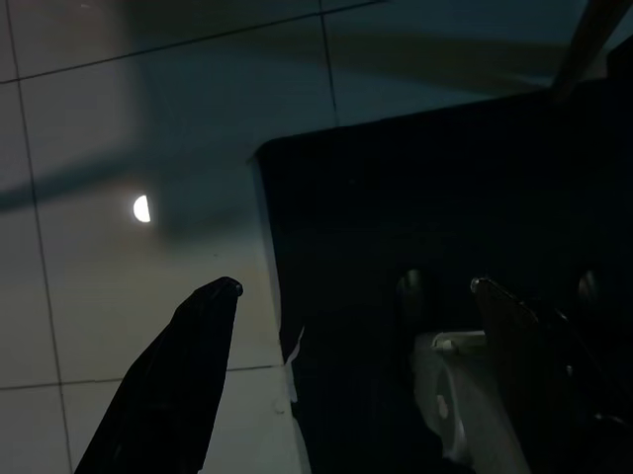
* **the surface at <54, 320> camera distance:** 75.4 cm
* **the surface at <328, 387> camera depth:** 68.5 cm
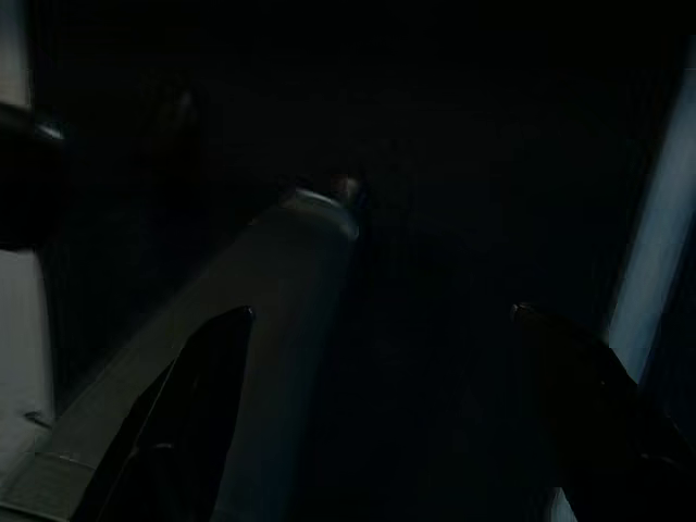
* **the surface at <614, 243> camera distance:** 58.7 cm
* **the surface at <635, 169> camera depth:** 56.2 cm
